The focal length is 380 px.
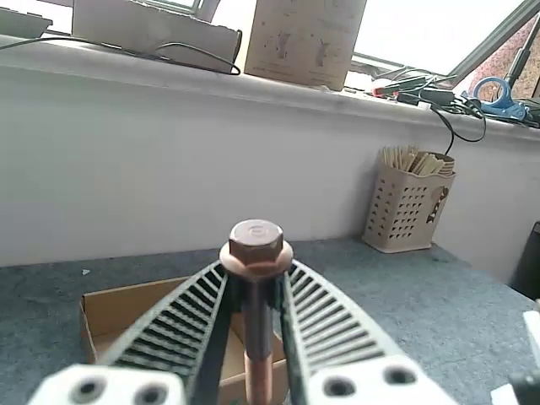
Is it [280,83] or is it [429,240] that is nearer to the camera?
[280,83]

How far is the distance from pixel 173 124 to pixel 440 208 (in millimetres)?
529

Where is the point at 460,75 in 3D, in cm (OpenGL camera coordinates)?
(61.4, 41.1, -123.1)

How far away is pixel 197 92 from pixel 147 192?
0.500ft

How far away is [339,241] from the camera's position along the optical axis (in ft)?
2.349

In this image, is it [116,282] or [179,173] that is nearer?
[116,282]

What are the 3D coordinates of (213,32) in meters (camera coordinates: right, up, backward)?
(-0.063, 0.191, -0.427)

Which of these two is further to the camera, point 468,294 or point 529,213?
point 529,213

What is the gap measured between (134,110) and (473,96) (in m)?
0.781

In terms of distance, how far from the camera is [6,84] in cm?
38.7

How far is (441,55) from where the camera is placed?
121.1 cm

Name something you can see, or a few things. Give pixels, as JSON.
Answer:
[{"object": "copper bolt", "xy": [256, 243]}]

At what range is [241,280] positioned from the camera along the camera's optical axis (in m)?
0.114

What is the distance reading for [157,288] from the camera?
0.401 m

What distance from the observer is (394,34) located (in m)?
1.150

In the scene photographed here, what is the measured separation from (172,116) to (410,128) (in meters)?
0.448

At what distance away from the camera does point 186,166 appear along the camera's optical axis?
52.3 centimetres

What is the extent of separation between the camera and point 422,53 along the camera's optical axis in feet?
3.966
